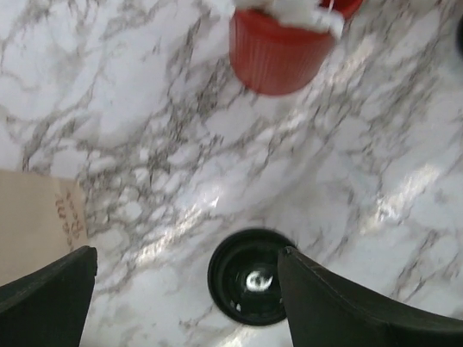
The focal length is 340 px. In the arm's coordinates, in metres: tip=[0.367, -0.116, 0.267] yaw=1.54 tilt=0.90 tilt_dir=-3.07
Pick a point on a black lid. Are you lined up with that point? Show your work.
Black lid: at (243, 279)
Going straight down, the gripper lands at: (222, 231)
Error right in the image ≈ 0.024 m
Error up in the image ≈ -0.037 m
Image right, in the arm's axes = (cos(yaw), sin(yaw)) = (cos(1.54), sin(1.54)) = (0.031, 1.000)
Image up, in the arm's axes = (-sin(yaw), cos(yaw)) = (-1.000, 0.031)
Move = error right × image right + error up × image up = 0.024 × (0.031, 1.000) + (-0.037) × (-1.000, 0.031) = (0.038, 0.023) m
Target = tip + move = (0.367, -0.116) + (0.038, 0.023) = (0.405, -0.093) m
Length of the move = √(0.038² + 0.023²) = 0.044 m
Lined up (within 0.02 m)? 0.044 ≥ 0.02, so no
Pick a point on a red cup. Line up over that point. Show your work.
Red cup: at (276, 59)
Going straight down, the gripper lands at: (222, 231)
Error right in the image ≈ 0.054 m
Error up in the image ≈ 0.152 m
Image right, in the arm's axes = (cos(yaw), sin(yaw)) = (cos(1.54), sin(1.54)) = (0.031, 1.000)
Image up, in the arm's axes = (-sin(yaw), cos(yaw)) = (-1.000, 0.031)
Move = error right × image right + error up × image up = 0.054 × (0.031, 1.000) + 0.152 × (-1.000, 0.031) = (-0.150, 0.059) m
Target = tip + move = (0.367, -0.116) + (-0.150, 0.059) = (0.217, -0.057) m
Length of the move = √((-0.150)² + 0.059²) = 0.161 m
Lined up to begin with (within 0.02 m)? 0.161 ≥ 0.02, so no
